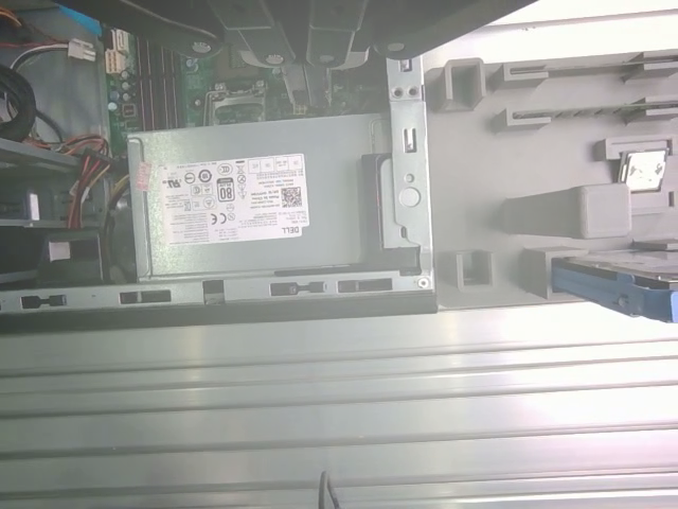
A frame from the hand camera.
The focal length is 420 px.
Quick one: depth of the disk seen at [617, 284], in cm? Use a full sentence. Along the camera's viewing axis, the disk seen at [617, 284] is 24.9cm out.
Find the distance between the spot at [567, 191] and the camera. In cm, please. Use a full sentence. The spot at [567, 191] appears at a camera distance of 24.5cm.
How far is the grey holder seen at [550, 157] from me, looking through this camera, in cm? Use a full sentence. Measured from the camera, the grey holder seen at [550, 157] is 35.9cm away.
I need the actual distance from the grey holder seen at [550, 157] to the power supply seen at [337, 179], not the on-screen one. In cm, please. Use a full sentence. As the crow flies, the grey holder seen at [550, 157] to the power supply seen at [337, 179] is 23.7cm.
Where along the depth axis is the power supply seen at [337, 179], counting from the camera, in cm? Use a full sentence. Looking through the camera, the power supply seen at [337, 179] is about 21.5cm away.
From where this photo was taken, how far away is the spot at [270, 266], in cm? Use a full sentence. Measured from the camera, the spot at [270, 266] is 21.8cm away.
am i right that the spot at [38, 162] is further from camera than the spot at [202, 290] Yes.
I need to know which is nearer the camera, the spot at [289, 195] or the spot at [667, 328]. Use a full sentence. Looking at the spot at [289, 195] and the spot at [667, 328], what sits nearer the lens is the spot at [289, 195].
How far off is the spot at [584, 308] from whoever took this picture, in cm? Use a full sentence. From the lens, the spot at [584, 308] is about 37.0cm away.
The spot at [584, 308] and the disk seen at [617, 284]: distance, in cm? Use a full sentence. The spot at [584, 308] and the disk seen at [617, 284] sit about 13.6cm from each other.
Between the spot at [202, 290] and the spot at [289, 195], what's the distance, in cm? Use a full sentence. The distance of the spot at [202, 290] from the spot at [289, 195] is about 6.5cm.
